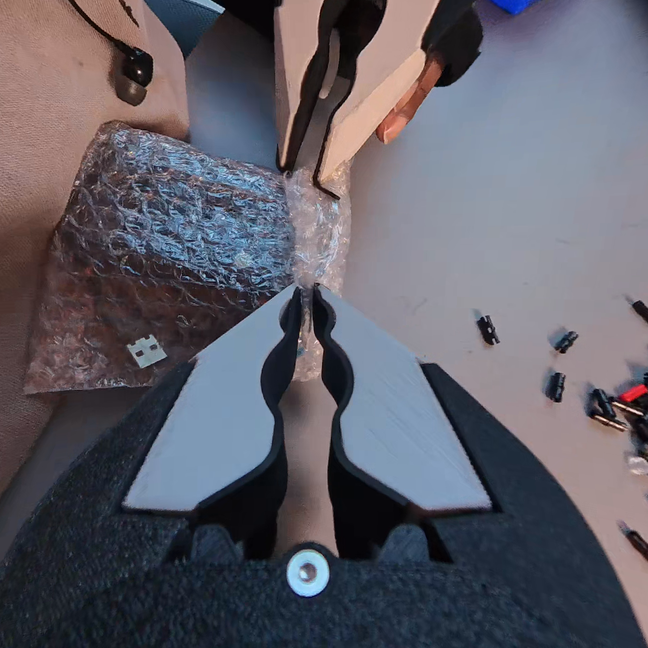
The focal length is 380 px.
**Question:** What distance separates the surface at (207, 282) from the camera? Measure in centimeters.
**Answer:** It's 14.0 cm away.

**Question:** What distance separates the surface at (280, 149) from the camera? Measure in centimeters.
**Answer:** It's 17.4 cm away.

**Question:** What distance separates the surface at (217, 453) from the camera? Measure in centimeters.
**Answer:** It's 7.2 cm away.

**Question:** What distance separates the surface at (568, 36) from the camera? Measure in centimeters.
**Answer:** It's 35.9 cm away.

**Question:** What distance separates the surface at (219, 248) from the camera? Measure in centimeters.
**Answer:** It's 14.3 cm away.

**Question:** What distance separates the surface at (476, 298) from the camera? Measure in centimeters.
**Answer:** It's 21.7 cm away.

